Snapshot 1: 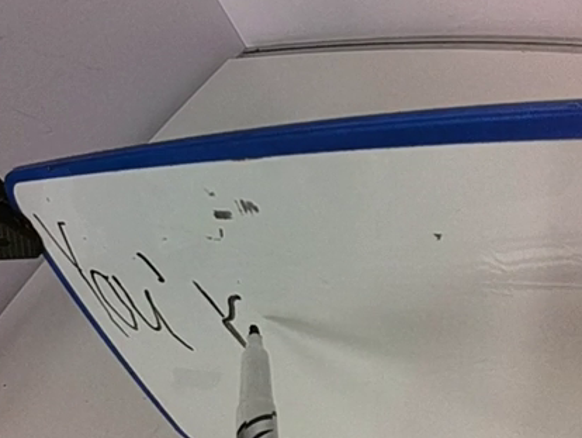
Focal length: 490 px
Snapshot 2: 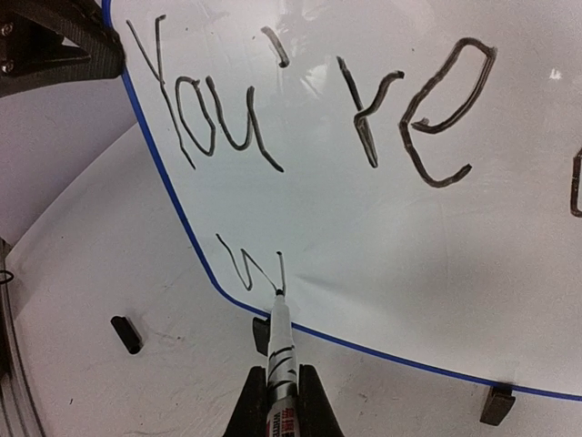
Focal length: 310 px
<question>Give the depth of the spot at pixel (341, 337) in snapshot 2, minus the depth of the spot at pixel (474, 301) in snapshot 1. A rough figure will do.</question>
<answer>3 inches</answer>
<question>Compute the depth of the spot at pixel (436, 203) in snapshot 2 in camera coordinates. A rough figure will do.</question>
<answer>roughly 4 inches</answer>
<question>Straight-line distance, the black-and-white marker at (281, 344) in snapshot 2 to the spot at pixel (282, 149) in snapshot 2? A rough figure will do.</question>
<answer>roughly 3 inches</answer>
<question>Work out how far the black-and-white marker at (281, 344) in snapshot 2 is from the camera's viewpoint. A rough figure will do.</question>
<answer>roughly 4 inches</answer>
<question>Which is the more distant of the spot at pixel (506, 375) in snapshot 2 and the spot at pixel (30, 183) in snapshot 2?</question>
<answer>the spot at pixel (30, 183) in snapshot 2</answer>
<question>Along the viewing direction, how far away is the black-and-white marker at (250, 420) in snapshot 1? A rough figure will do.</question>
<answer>roughly 4 inches</answer>
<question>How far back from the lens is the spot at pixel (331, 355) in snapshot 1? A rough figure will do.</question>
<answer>roughly 6 inches</answer>
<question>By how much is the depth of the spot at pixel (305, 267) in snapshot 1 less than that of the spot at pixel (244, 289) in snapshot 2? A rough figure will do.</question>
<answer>3 inches</answer>
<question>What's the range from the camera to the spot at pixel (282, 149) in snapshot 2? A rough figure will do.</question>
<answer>roughly 4 inches</answer>
